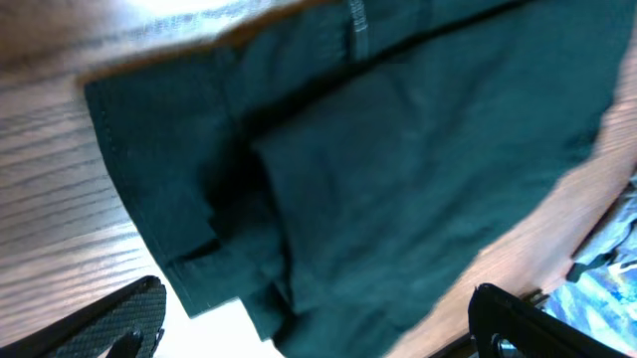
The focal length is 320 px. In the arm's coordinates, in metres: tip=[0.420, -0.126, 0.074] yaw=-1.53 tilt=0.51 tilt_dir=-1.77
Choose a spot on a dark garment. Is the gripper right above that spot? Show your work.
Dark garment: at (249, 157)
Spot straight below the gripper: (240, 173)
Gap right in the image ≈ 0.005 m
Gap up in the image ≈ 0.007 m
Image right, in the arm's axes = (cos(yaw), sin(yaw)) = (cos(-1.53), sin(-1.53)) = (0.041, -0.999)
Image up, in the arm's axes = (-sin(yaw), cos(yaw)) = (0.999, 0.041)
Move = gap right · image right + gap up · image up = 0.005 · (0.041, -0.999) + 0.007 · (0.999, 0.041) = (0.007, -0.005) m
Goal = tip + move = (0.420, -0.126) + (0.007, -0.005) = (0.427, -0.131) m
Distance to move = √(0.007² + (-0.005)²) = 0.009 m
Lined up (within 0.02 m)? 0.009 < 0.02, so yes
